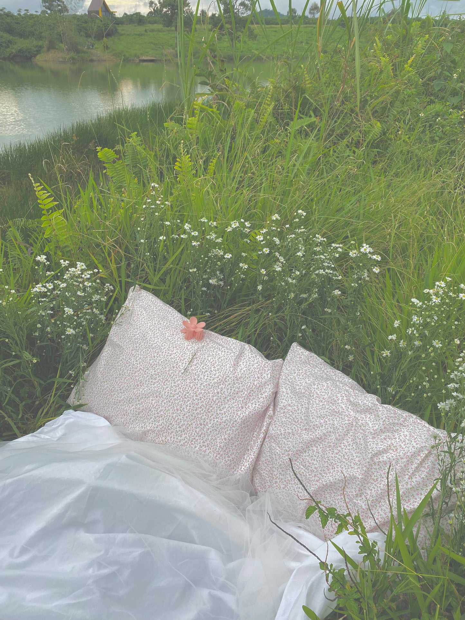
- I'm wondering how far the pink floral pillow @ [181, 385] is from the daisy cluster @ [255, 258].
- ~0.77 meters
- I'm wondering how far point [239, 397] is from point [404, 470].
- ~0.60 meters
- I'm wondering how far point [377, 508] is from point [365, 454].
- ~0.17 meters
